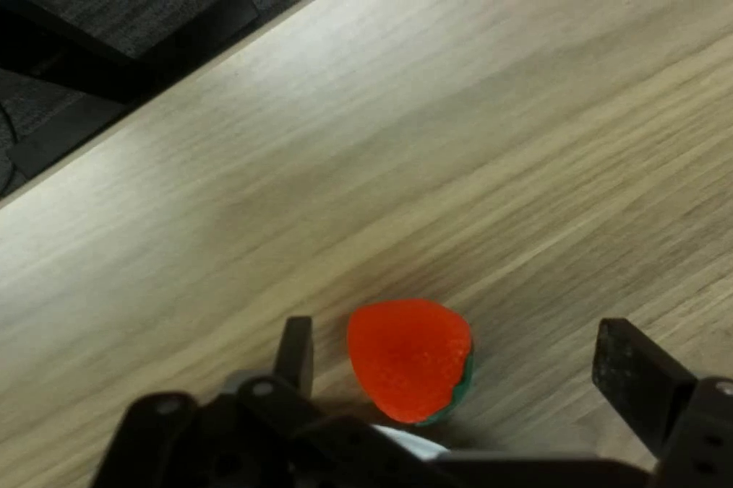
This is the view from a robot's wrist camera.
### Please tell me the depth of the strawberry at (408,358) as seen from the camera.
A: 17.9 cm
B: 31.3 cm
A: 17.9 cm

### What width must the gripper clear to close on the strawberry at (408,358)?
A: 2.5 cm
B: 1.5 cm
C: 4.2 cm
C: 4.2 cm

